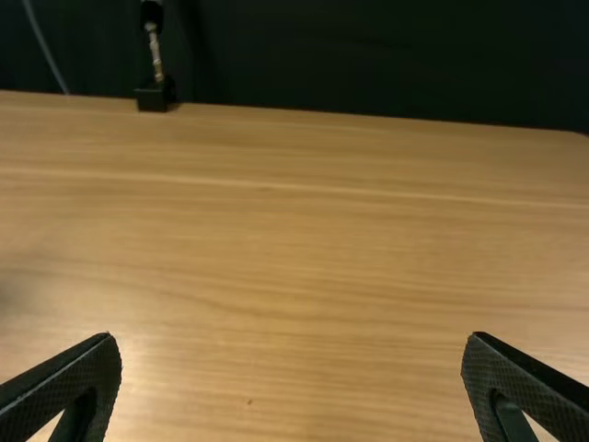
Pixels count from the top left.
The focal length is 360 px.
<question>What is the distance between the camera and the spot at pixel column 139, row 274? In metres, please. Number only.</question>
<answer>0.292</answer>
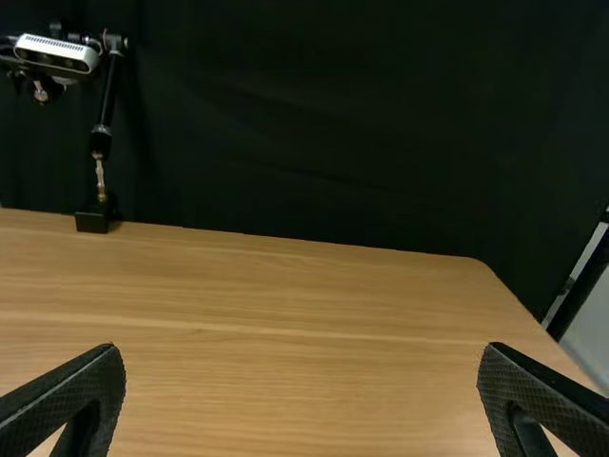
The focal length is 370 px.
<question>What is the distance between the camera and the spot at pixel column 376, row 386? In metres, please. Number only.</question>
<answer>0.413</answer>
